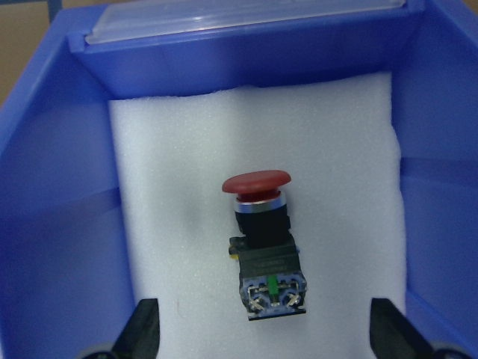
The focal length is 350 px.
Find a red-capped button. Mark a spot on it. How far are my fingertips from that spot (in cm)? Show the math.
Where the fingertips would meet: at (267, 305), depth ≈ 16.0 cm
Red-capped button: at (255, 186), depth ≈ 17.8 cm
Forward = object depth - fingertip depth = 17.8 - 16.0 = 1.8 cm
Right of the fingertips ≈ -0.5 cm
Down from the fingertips ≈ -5.5 cm
Straight-line distance = √(forward² + right² + down²) = √(1.8² + (-0.5)² + (-5.5)²) = 5.8 cm
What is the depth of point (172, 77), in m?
0.196
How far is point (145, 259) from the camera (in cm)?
21.6
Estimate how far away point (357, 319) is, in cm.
21.7
